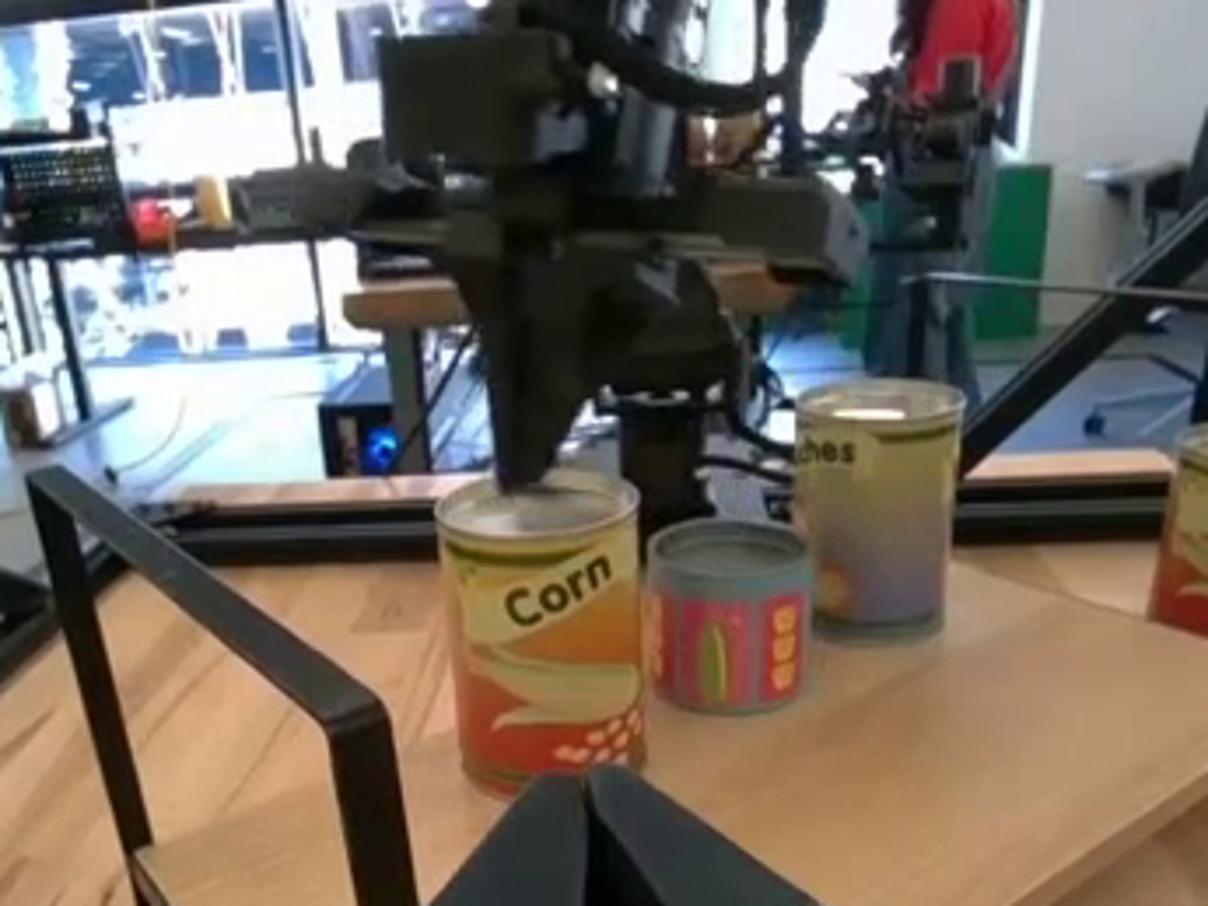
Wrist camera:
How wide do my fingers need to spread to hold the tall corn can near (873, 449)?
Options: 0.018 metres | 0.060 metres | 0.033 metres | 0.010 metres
0.060 metres
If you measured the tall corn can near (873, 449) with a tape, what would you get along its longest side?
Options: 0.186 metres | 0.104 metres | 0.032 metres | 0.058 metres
0.104 metres
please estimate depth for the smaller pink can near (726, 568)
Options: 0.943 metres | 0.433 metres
0.433 metres
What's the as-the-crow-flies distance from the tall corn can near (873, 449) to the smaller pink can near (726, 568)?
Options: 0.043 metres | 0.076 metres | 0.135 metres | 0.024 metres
0.076 metres
